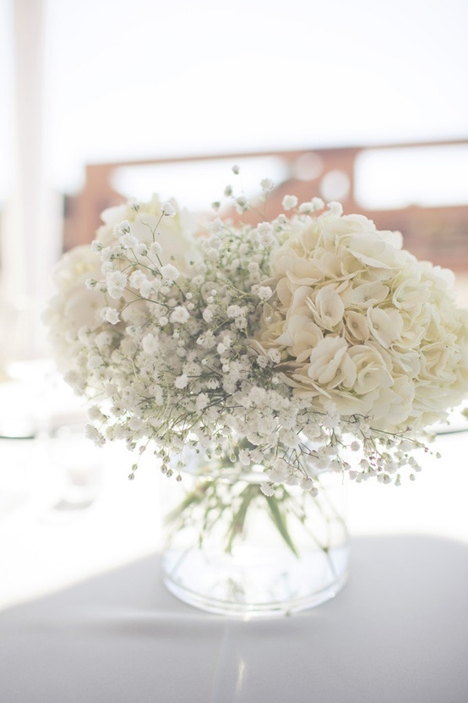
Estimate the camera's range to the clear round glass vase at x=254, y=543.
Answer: 48.2 cm.
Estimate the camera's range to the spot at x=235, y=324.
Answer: 40.5 cm.
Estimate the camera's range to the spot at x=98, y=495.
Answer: 61.1 cm.
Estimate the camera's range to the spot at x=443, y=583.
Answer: 48.7 cm.
